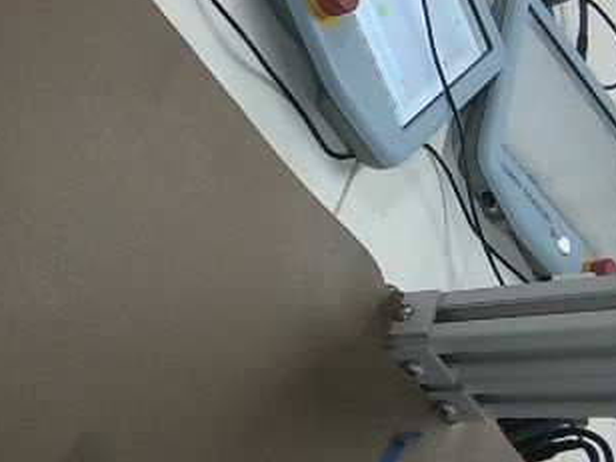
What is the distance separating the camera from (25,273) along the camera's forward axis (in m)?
0.305

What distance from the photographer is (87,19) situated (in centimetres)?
34.0

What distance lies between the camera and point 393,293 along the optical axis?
1.520 ft

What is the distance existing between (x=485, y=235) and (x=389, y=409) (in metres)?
0.338

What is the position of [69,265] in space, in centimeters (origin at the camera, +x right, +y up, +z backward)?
(-8.3, -1.2, -32.0)

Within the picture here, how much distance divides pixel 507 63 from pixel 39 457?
577mm

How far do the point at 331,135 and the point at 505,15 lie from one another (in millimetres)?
264

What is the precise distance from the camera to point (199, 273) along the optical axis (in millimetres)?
369

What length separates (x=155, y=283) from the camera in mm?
350

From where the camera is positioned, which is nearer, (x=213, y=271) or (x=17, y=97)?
(x=17, y=97)

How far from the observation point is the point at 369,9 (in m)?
0.635

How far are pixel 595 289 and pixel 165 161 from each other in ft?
0.603

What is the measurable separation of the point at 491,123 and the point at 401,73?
0.123 meters

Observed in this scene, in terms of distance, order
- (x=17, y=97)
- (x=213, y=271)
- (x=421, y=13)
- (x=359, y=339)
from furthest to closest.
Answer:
(x=421, y=13) > (x=359, y=339) > (x=213, y=271) > (x=17, y=97)

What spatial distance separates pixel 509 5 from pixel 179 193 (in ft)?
1.744

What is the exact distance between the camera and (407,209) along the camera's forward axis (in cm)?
68.7

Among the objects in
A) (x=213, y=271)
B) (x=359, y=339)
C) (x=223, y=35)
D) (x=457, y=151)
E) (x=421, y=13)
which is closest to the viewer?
(x=213, y=271)

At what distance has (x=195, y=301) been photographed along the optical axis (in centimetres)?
36.5

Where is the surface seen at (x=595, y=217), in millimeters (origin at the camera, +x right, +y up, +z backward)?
(250, 14, -864)

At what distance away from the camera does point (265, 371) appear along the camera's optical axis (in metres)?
0.390

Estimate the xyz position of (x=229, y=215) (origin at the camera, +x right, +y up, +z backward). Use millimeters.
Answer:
(-33, 7, -387)

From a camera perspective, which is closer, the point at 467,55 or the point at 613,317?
the point at 613,317

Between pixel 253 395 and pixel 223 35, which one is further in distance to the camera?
pixel 223 35
